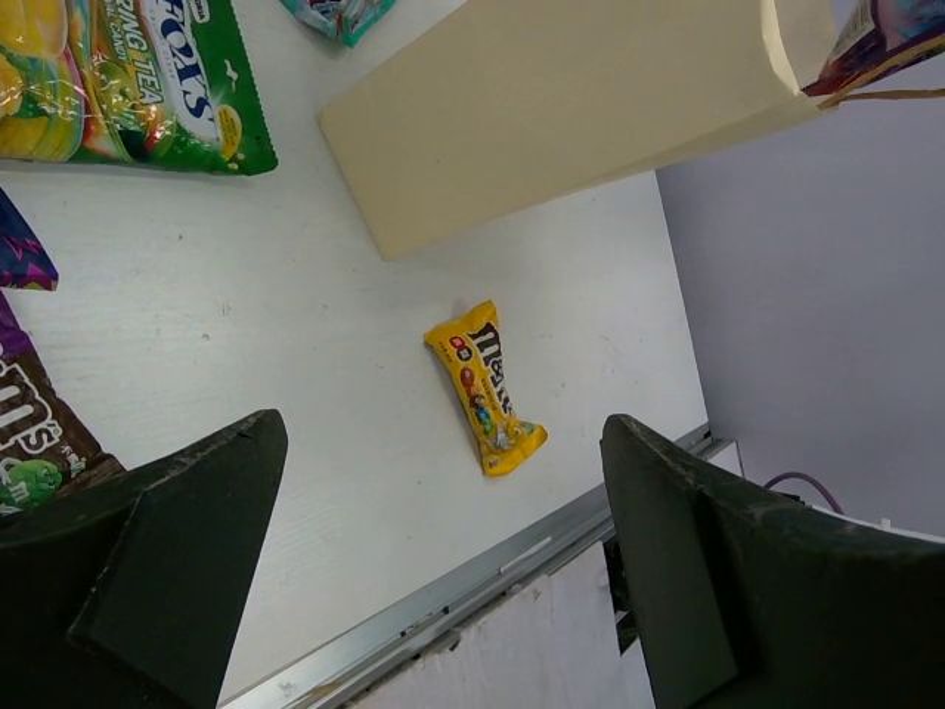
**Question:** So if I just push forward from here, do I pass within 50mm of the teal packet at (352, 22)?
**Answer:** no

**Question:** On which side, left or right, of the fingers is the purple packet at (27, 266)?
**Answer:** left

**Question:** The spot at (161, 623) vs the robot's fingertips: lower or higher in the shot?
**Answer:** lower

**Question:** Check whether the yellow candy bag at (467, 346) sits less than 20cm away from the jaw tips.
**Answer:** no

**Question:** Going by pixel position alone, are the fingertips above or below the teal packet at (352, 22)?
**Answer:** below

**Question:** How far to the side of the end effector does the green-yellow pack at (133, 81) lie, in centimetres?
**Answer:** left by 15.6

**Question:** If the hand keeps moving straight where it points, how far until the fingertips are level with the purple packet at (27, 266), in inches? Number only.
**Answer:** 3.5

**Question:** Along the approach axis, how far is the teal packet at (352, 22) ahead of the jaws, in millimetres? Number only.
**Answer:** 352

